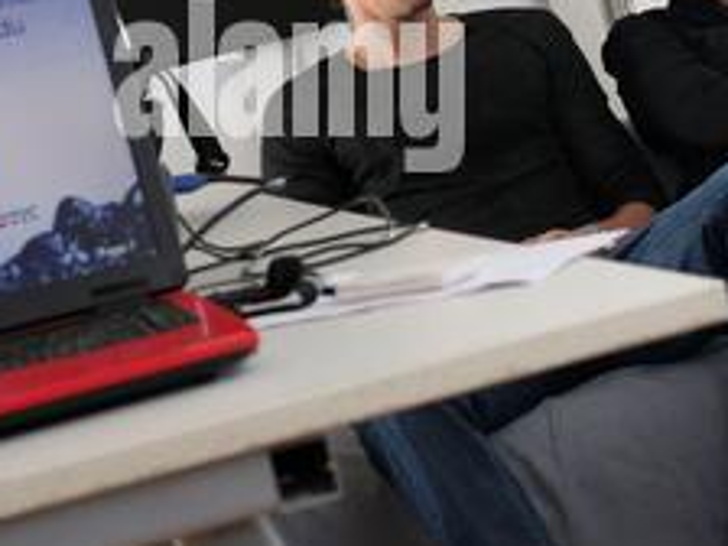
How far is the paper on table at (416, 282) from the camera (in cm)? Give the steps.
Opposite edges: (251, 324), (624, 233)
Real size across the view ≈ 28.5 cm
Apparent size = √((624 − 251)² + (324 − 233)²) = 384 px
Focal length ≈ 1510 px
Distance = focal length × real size / apparent size = 1510 × 28.5 / 384 = 112.1 cm
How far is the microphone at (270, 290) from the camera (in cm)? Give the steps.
Opposite edges: (226, 308), (310, 264)
Real size across the view ≈ 7.8 cm
Apparent size = √((310 − 226)² + (308 − 264)²) = 95 px
Distance = focal length × real size / apparent size = 1510 × 7.8 / 95 = 124.0 cm
